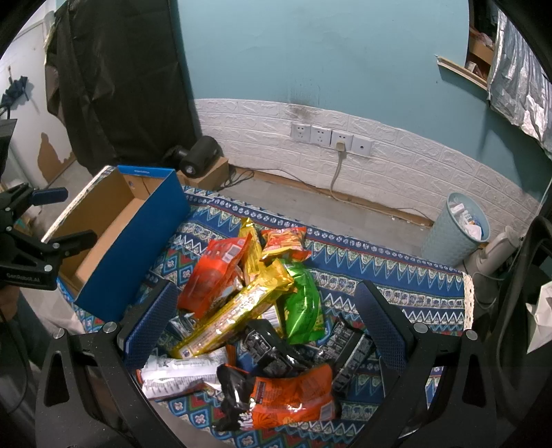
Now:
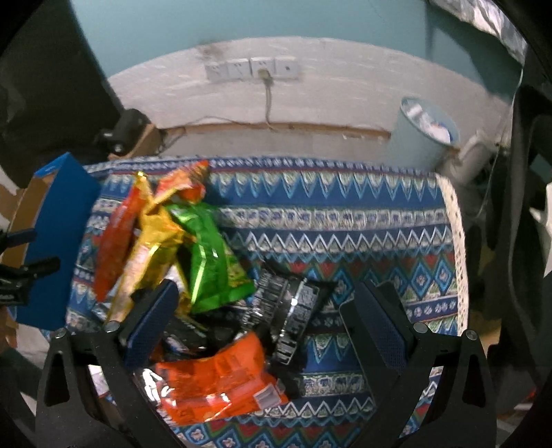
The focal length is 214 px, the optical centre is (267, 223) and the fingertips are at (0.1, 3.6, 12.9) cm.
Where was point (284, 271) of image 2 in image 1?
[350, 325]
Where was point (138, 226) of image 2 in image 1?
[241, 265]
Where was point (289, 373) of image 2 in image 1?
[338, 398]
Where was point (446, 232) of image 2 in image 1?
[461, 316]
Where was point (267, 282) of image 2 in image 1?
[340, 331]
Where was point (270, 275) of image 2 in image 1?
[343, 326]
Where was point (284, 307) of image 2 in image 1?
[348, 350]
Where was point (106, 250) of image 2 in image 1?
[212, 277]
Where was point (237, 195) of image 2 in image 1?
[324, 262]
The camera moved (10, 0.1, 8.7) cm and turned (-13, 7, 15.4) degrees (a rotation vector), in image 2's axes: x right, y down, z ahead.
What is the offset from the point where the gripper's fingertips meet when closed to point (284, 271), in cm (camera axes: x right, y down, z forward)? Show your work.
Match in image 1: (350, 325)
Lens distortion: too large to triangulate
Estimated depth ≈ 22.8 cm
Right of the camera ≈ 1.9 cm
Down from the camera ≈ 5.3 cm
Offset = (right, down, depth) − fingertips = (1.9, 5.3, 22.8) − (0.1, 3.6, 12.9) = (1.8, 1.7, 9.9) cm
Between the fingers? no
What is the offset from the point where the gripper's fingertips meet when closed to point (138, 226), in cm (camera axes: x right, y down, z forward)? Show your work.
Match in image 1: (241, 265)
Lens distortion: too large to triangulate
Estimated depth ≈ 24.3 cm
Right of the camera ≈ -16.8 cm
Down from the camera ≈ 0.5 cm
Offset = (right, down, depth) − fingertips = (-16.8, 0.5, 24.3) − (0.1, 3.6, 12.9) = (-16.9, -3.1, 11.4) cm
Between the fingers? no
